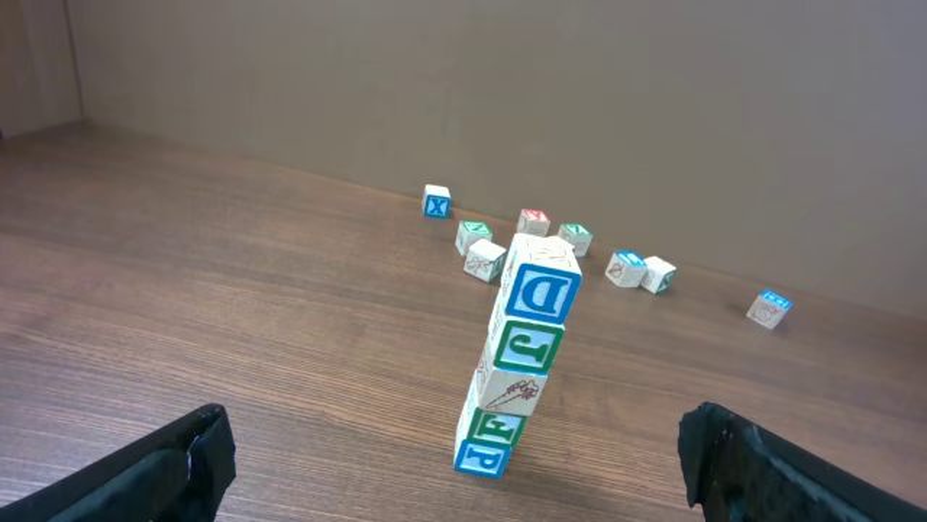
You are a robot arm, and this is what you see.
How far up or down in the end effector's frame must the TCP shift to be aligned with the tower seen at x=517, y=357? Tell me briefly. Go 7.2 cm down.
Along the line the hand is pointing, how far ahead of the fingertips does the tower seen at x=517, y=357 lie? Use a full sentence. Along the gripper's pointing direction, the tower seen at x=517, y=357 lies ahead of the fingertips by 11.7 cm.
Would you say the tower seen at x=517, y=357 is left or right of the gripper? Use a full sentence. Relative to the end effector, the tower seen at x=517, y=357 falls on the right.
